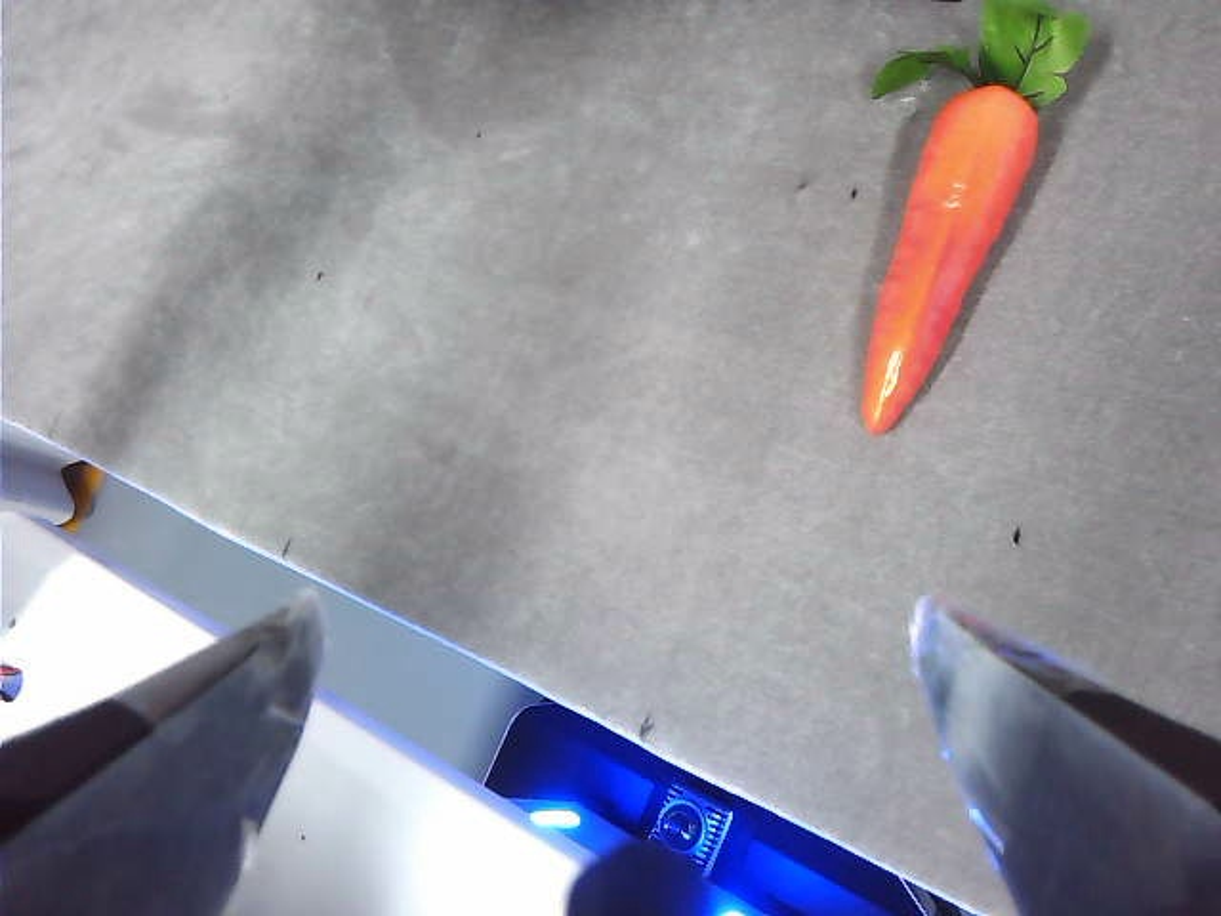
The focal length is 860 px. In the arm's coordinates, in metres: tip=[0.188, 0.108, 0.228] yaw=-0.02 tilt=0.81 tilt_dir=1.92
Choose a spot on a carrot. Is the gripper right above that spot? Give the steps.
Carrot: at (943, 250)
Going straight down, the gripper lands at: (822, 721)
Error right in the picture ≈ 0.063 m
Error up in the picture ≈ 0.169 m
Picture right, in the arm's axes = (cos(yaw), sin(yaw)) = (cos(-0.02), sin(-0.02)) = (1.000, -0.020)
Picture up, in the arm's axes = (-sin(yaw), cos(yaw)) = (0.020, 1.000)
Move = error right · picture right + error up · picture up = 0.063 · (1.000, -0.020) + 0.169 · (0.020, 1.000) = (0.066, 0.168) m
Target = tip + move = (0.188, 0.108) + (0.066, 0.168) = (0.254, 0.276) m
Distance to move = √(0.066² + 0.168²) = 0.180 m
Lined up (within 0.02 m)? 0.180 ≥ 0.02, so no
